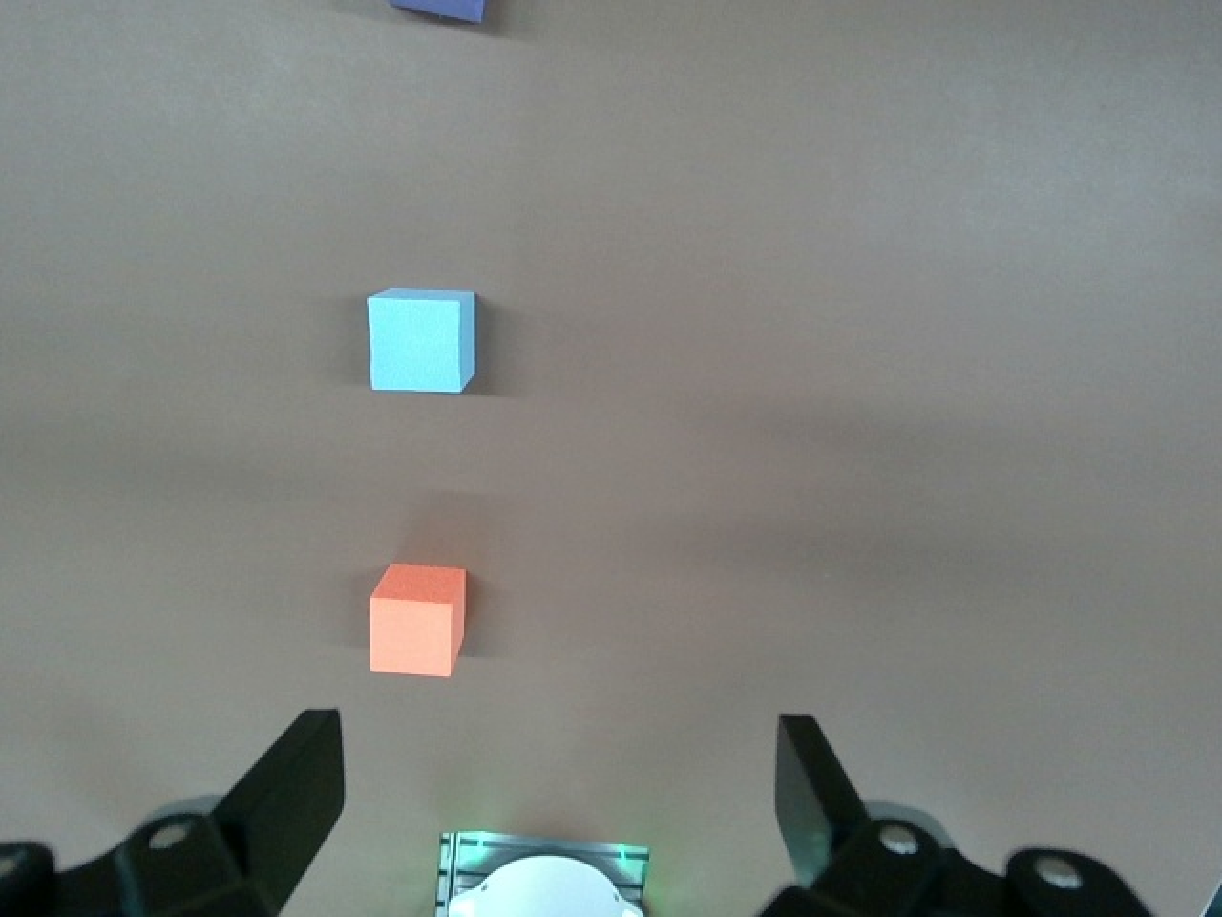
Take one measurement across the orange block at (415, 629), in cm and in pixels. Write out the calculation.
Physical span: about 8.2 cm
Edge pixels: (413, 672), (420, 565)
Apparent span = sqrt((420 - 413)^2 + (672 - 565)^2) = 107 px
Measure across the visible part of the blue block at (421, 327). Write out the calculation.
Physical span: about 6.3 cm
Edge pixels: (421, 291), (421, 390)
Apparent span = 390 - 291 = 99 px
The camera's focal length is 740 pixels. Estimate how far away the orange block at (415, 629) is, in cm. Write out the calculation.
Distance = focal length * physical span / apparent span = 740 * 8.2 / 107 = 56.7 cm
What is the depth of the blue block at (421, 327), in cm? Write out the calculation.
Distance = focal length * physical span / apparent span = 740 * 6.3 / 99 = 47.1 cm
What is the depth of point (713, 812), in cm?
67.8
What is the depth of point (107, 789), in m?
0.65
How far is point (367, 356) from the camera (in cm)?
53.6
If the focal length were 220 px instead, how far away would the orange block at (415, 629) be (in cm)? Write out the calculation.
Distance = focal length * physical span / apparent span = 220 * 8.2 / 107 = 16.9 cm
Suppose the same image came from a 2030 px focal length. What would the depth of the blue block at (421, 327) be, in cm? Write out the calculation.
Distance = focal length * physical span / apparent span = 2030 * 6.3 / 99 = 129.2 cm
